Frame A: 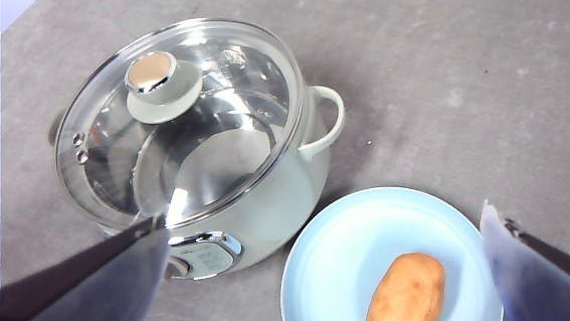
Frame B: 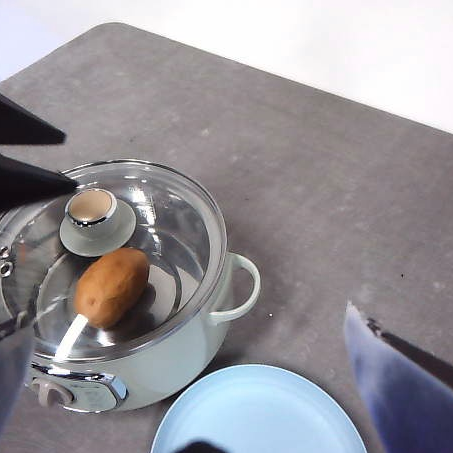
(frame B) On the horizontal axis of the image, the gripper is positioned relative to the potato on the right.
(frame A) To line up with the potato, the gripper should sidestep right.
